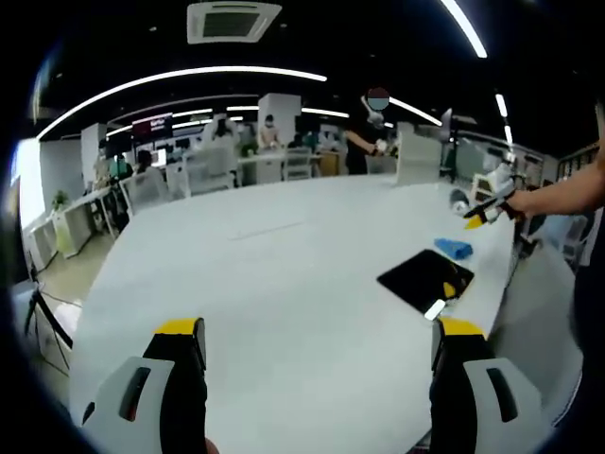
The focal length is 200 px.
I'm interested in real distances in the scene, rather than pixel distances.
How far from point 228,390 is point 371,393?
0.174 meters

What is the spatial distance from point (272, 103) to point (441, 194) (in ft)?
13.416

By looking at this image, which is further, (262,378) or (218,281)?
(218,281)

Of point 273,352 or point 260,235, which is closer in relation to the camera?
point 273,352

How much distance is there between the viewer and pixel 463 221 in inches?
27.48

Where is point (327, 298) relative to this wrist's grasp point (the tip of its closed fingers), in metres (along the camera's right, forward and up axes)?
(0.029, 0.212, -0.069)

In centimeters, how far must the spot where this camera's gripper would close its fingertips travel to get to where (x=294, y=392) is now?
15.4

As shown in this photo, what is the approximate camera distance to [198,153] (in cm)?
151.9

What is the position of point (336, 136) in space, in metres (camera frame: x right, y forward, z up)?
(0.585, 4.604, 2.343)

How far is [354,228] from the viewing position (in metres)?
0.607

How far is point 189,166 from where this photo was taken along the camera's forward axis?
1.501 m

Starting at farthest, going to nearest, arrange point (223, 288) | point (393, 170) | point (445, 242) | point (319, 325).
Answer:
1. point (393, 170)
2. point (445, 242)
3. point (223, 288)
4. point (319, 325)

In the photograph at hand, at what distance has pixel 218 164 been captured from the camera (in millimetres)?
1697

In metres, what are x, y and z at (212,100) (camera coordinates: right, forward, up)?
(-2.441, 3.651, 3.147)

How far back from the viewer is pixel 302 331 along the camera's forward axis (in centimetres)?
27.0

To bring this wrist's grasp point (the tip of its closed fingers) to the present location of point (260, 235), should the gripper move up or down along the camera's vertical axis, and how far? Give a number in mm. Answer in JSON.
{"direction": "up", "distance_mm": 35}

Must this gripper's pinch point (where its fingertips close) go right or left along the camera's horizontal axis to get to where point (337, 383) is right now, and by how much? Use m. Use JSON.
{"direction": "right", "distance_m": 0.032}

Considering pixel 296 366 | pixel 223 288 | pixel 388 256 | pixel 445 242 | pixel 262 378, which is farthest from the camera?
pixel 445 242

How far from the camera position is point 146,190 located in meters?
1.342

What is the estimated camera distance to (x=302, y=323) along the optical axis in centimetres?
28.4

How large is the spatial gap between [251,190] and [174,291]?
0.783 meters

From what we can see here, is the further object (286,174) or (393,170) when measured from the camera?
(286,174)

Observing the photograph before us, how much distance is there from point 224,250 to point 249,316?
0.783 feet

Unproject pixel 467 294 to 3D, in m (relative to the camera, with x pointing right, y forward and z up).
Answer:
(0.328, 0.314, -0.136)

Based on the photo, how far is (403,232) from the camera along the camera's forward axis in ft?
1.924

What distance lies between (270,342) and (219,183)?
1.837m

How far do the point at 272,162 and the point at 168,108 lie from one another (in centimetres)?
342.0
